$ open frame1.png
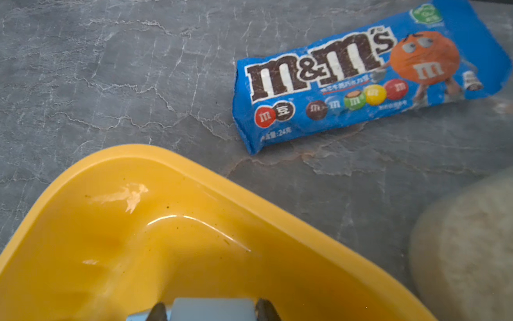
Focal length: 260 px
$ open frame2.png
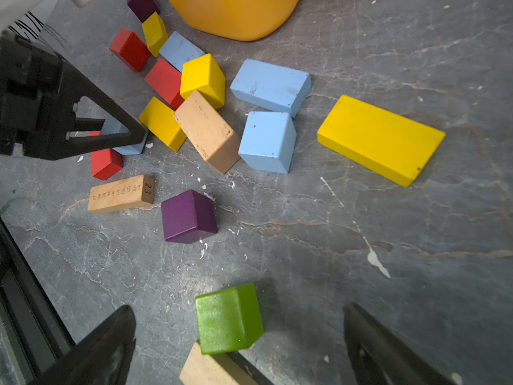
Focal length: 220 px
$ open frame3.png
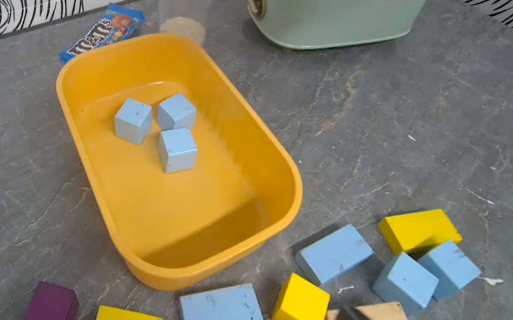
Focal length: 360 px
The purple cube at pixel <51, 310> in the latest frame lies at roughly 248 millimetres from the camera.
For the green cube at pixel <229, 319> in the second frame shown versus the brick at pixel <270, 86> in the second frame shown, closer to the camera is the green cube.
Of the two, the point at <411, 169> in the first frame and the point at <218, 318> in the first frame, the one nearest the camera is the point at <218, 318> in the first frame.
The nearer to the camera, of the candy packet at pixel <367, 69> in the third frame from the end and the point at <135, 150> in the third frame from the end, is the point at <135, 150> in the third frame from the end.
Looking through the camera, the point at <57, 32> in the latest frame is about 445 millimetres away.
